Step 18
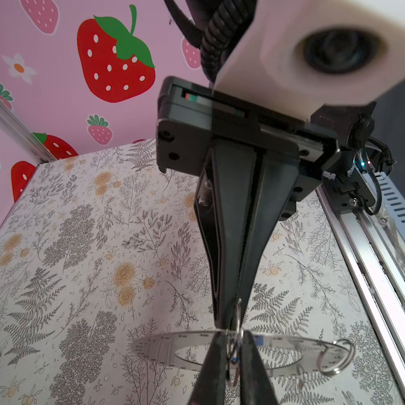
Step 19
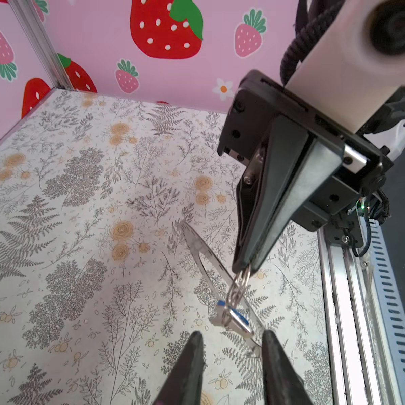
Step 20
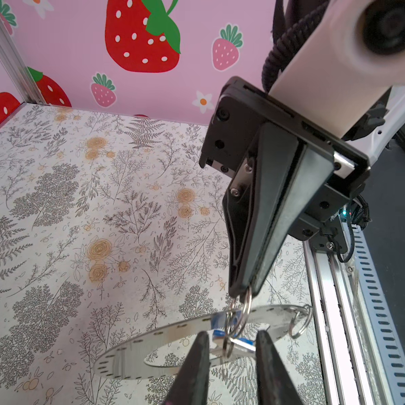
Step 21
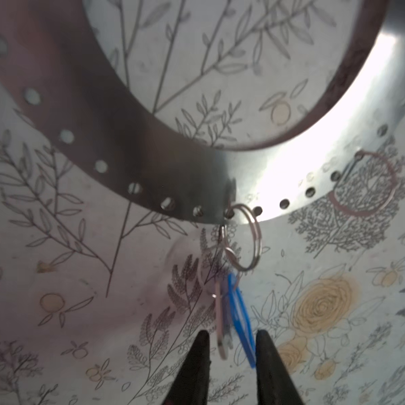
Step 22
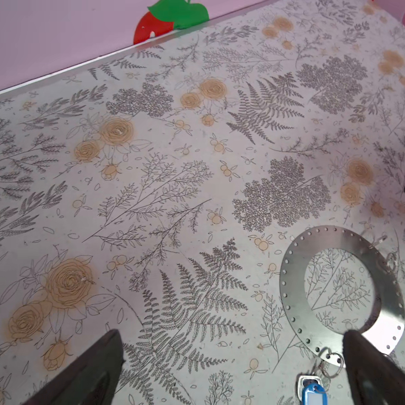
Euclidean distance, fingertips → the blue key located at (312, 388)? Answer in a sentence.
It measures 17.2 centimeters.
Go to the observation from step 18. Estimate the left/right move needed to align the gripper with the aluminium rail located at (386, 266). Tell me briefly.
About 22.9 centimeters right, I think.
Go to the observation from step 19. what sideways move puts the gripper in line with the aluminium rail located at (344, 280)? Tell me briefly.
About 19.9 centimeters right, I think.
